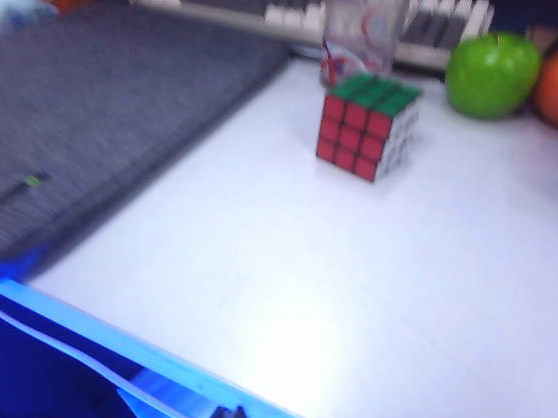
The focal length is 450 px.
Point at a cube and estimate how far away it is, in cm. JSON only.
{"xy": [368, 119], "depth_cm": 32.4}
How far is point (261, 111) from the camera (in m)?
0.427
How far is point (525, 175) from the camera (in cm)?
36.7
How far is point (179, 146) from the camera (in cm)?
35.6
